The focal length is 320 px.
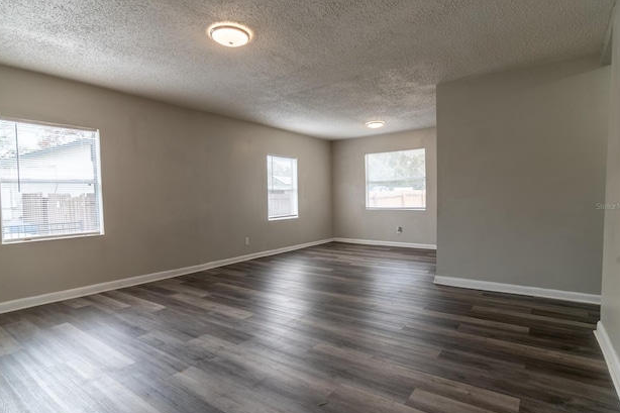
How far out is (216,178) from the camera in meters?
5.58

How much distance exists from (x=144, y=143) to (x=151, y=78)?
1.11 metres

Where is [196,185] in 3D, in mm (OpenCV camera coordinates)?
(-1871, -349, 5263)

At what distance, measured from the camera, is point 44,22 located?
101 inches

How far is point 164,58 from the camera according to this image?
3.25 metres

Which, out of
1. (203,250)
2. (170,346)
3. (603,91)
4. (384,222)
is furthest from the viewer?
(384,222)

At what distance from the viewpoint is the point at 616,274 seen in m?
2.11

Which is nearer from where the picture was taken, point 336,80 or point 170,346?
point 170,346

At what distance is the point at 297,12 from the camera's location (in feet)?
8.13

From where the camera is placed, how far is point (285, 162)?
7137 mm

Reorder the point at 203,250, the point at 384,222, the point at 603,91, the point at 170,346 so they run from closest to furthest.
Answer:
the point at 170,346 < the point at 603,91 < the point at 203,250 < the point at 384,222

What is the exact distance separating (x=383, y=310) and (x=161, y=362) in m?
2.06

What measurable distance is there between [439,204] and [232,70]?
9.99 feet

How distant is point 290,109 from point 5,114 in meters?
3.53

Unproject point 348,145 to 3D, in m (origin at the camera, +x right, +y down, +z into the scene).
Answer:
(0.98, -1.53, 8.09)

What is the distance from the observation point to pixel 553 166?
11.5ft

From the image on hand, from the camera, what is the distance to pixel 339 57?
330 cm

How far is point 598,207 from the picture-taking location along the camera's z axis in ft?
10.9

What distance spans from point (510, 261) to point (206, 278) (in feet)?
13.2

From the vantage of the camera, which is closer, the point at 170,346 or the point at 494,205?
the point at 170,346

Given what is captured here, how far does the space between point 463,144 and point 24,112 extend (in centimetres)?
510

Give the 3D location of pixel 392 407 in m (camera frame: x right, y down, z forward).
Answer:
(0.46, 1.11, 1.77)

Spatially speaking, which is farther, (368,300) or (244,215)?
(244,215)
